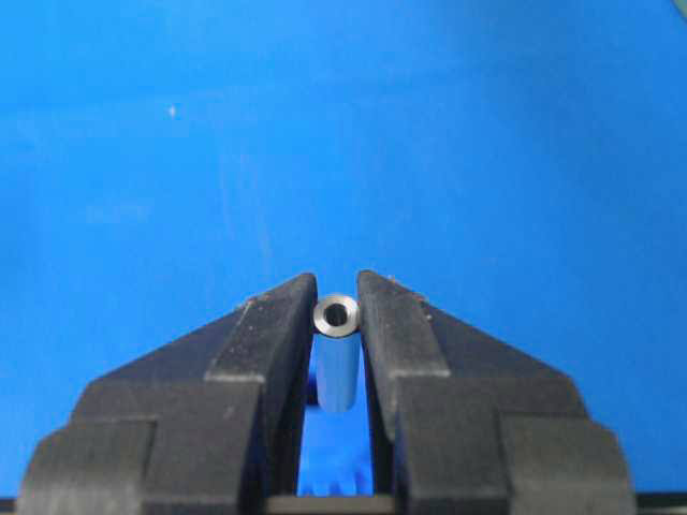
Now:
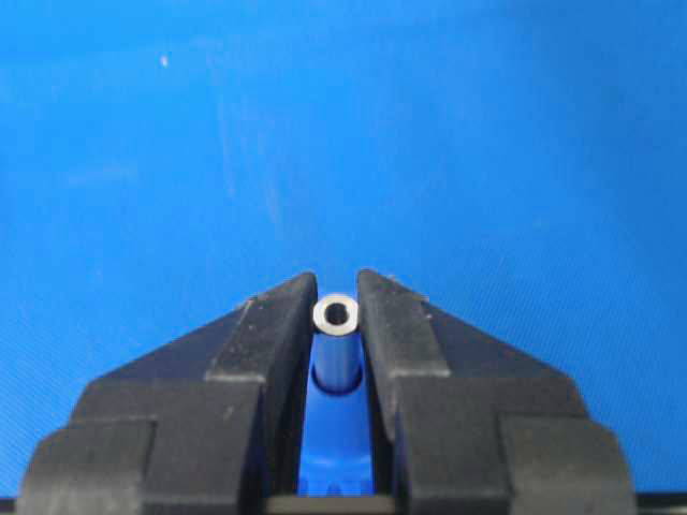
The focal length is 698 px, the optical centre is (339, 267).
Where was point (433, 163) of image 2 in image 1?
[403, 206]
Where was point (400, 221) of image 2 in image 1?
[373, 257]
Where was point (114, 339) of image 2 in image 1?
[117, 358]
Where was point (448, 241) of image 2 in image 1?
[414, 276]
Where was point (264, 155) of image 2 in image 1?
[254, 196]
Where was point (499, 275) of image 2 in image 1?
[458, 307]
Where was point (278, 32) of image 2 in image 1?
[270, 85]
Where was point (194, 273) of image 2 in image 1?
[189, 300]
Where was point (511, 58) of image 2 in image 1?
[478, 112]
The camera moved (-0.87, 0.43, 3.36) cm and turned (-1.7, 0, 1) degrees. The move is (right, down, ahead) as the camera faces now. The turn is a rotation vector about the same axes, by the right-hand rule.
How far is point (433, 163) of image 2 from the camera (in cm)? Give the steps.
Match in image 1: (403, 206)
Lens distortion: small
Corrected for the turn = (403, 206) rotated by (1.7, 0, -1) degrees = (402, 184)
Shift in x = 402 - 433 = -31 px
Pixels from centre = 402 - 339 = 63 px
Depth = (focal length · move right - pixels from centre · move ahead) / shift = (698 · (-0.87) - 63 · 3.36) / (-31) = (-607.26 - 211.68) / (-31) = -818.94 / (-31) = 26.4 cm
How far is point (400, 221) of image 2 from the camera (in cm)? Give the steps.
Match in image 1: (373, 257)
Lens distortion: small
Corrected for the turn = (373, 257) rotated by (1.7, 0, -1) degrees = (373, 236)
Shift in x = 373 - 400 = -27 px
Pixels from centre = 373 - 339 = 34 px
Depth = (focal length · move right - pixels from centre · move ahead) / shift = (698 · (-0.87) - 34 · 3.36) / (-27) = (-607.26 - 114.24) / (-27) = -721.5 / (-27) = 26.7 cm
